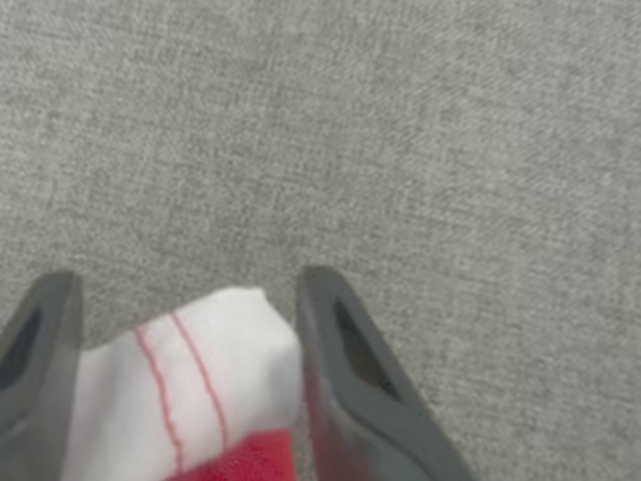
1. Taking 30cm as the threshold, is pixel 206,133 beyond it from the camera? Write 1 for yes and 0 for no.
0
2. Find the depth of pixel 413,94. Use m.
0.126m
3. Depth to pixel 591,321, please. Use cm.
12.0cm
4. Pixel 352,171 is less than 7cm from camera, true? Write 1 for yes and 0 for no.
0
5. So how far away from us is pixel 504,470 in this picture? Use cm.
11.4cm
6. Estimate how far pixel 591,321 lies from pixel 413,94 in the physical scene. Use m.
0.044m
